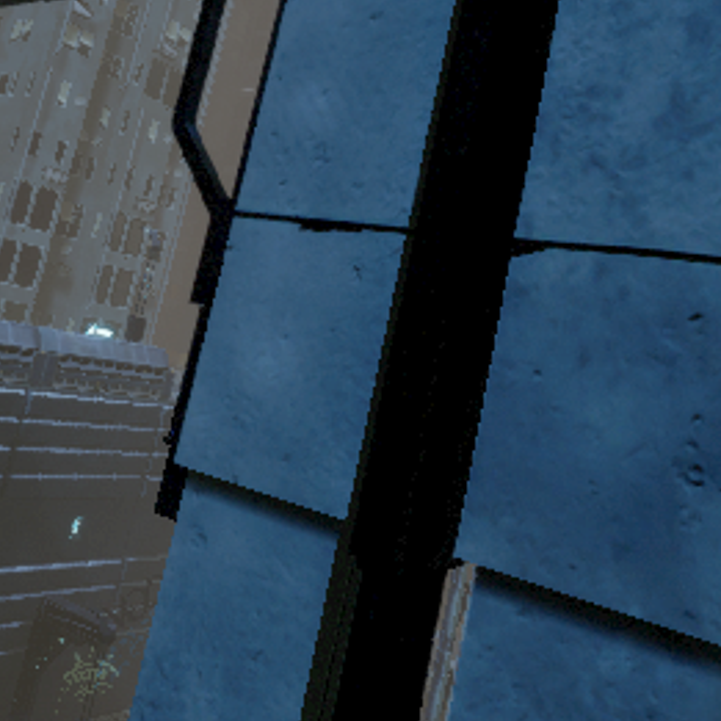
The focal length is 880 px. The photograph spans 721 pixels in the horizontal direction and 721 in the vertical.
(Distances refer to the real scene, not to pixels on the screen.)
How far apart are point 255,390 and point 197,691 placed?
0.96 metres

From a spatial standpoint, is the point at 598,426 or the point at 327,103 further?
the point at 327,103

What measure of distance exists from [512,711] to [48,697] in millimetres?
36739

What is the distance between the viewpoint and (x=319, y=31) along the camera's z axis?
3059 millimetres

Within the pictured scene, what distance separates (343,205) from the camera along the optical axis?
2.89 metres

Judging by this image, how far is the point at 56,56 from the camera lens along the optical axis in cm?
4525

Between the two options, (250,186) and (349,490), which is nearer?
(349,490)

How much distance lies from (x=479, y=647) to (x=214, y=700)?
97 centimetres

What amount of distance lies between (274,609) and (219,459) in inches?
19.9

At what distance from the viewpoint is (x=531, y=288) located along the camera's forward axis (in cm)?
245

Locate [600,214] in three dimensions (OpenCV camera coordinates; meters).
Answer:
(0.67, -0.41, 2.35)

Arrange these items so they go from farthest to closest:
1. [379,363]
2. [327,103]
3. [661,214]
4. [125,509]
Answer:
[125,509], [327,103], [379,363], [661,214]

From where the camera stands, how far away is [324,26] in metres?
3.05

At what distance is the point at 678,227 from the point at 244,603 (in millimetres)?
1783

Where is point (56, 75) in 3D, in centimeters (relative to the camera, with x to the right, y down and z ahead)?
(-1558, -1494, 4547)

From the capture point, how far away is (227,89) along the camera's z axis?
70831 mm

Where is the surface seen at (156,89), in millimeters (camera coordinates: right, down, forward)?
(-11706, -15902, 50536)

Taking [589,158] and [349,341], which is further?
[349,341]

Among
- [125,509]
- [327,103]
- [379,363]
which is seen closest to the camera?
[379,363]

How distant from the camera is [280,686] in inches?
113

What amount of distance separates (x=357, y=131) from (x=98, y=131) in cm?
5062

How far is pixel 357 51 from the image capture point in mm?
2940

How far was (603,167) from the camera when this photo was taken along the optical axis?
2.36 metres
